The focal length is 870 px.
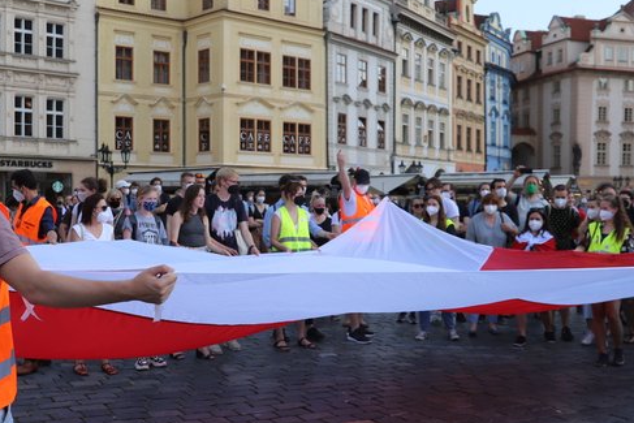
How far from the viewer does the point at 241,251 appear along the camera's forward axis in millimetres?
11414

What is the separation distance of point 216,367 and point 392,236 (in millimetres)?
2353

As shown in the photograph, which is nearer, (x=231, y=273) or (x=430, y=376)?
(x=231, y=273)

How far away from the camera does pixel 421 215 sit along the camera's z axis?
46.2ft

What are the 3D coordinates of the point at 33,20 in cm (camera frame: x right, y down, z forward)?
(-1324, -893, 4015)

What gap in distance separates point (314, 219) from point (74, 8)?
32.9m

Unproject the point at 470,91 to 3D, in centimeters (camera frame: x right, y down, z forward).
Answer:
(1182, -926, 6834)

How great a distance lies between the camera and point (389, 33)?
55978 millimetres

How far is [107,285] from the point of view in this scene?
283 cm

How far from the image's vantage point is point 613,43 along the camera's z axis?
7928 centimetres

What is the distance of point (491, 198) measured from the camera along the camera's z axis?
41.2ft

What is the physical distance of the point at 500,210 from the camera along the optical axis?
13061 millimetres

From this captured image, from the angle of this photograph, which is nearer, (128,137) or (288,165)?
(128,137)

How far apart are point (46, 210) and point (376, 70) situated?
46.5m

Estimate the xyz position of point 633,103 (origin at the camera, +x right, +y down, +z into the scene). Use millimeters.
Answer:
(28220, -9667, 79857)

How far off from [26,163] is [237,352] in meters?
32.0

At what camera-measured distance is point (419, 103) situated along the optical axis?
59.5m

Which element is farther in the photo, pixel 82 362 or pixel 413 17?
pixel 413 17

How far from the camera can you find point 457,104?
217 feet

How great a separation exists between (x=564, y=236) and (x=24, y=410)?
779 centimetres

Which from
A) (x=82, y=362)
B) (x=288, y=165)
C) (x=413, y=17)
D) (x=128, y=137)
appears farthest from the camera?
(x=413, y=17)

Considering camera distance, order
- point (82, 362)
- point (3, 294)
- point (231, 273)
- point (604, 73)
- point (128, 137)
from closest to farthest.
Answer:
point (3, 294), point (231, 273), point (82, 362), point (128, 137), point (604, 73)

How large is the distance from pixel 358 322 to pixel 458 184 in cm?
3536
